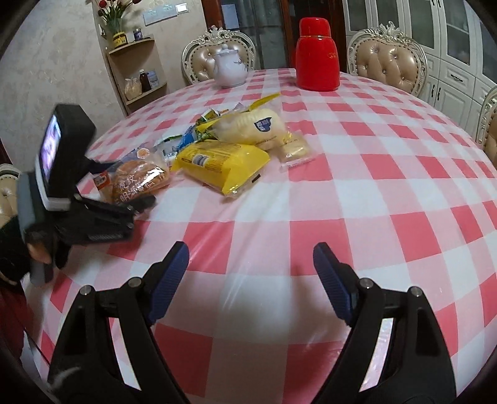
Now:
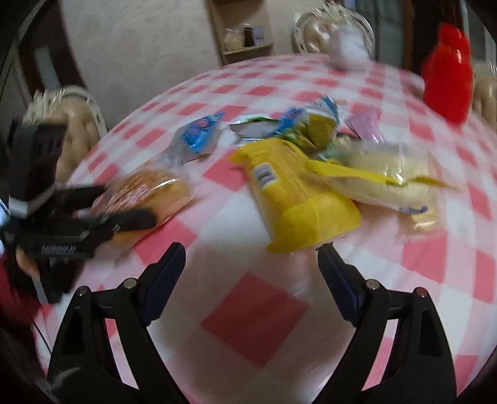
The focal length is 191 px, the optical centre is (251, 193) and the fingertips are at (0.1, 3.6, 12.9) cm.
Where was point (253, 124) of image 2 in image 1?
[166, 144]
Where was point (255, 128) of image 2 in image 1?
[166, 146]
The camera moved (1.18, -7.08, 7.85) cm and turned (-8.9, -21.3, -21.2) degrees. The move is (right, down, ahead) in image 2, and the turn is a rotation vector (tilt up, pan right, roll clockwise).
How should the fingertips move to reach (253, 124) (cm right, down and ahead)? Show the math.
Match in image 1: (166, 144)
Lens distortion: too large to triangulate
Depth ≈ 20.6 cm
Right of the camera ≈ 0.1 cm
Down from the camera ≈ -7.8 cm
From the fingertips = (right, down, depth) − fingertips = (0.1, -7.8, 20.6) − (0.1, 3.6, 12.9) = (0.0, -11.4, 7.7) cm
Between the fingers? no
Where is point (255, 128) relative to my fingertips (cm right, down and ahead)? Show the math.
Match in image 1: (166, 146)
Lens distortion: too large to triangulate
Depth ≈ 20.9 cm
Right of the camera ≈ 0.4 cm
Down from the camera ≈ -7.5 cm
From the fingertips = (right, down, depth) − fingertips = (0.4, -7.5, 20.9) − (0.1, 3.6, 12.9) = (0.3, -11.1, 8.0) cm
Between the fingers? no
